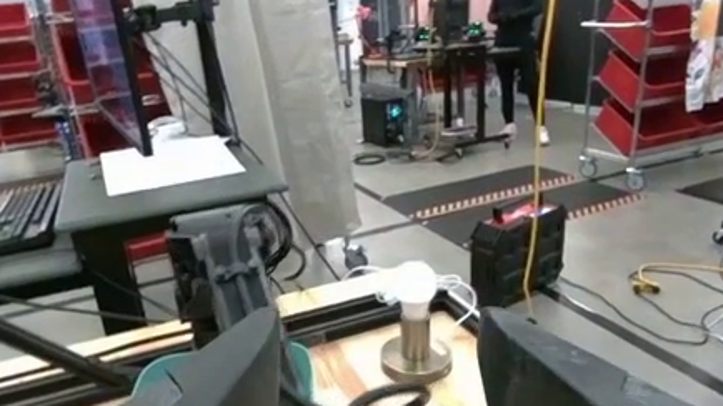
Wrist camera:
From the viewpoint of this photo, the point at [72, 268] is 0.98 m away.
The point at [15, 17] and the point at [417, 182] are 3.64 m apart.
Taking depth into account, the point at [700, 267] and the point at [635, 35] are 1.71 m apart.
